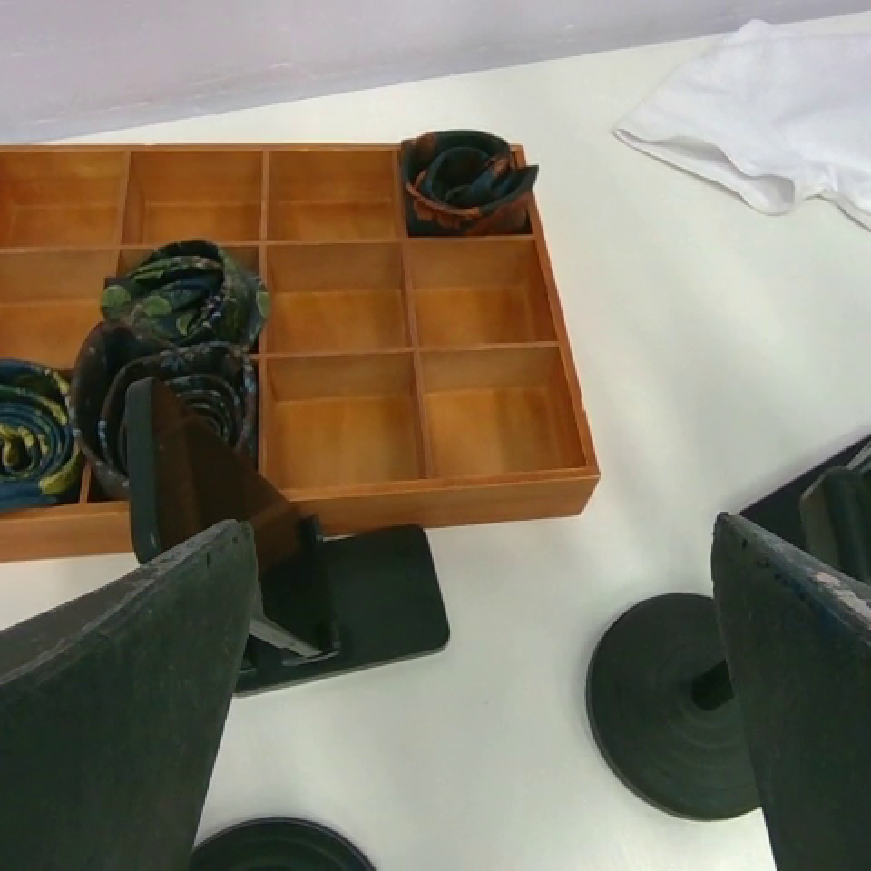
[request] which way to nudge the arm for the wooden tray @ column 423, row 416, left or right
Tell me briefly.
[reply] Should be left.
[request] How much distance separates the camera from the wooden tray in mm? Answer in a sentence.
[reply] The depth is 424 mm.
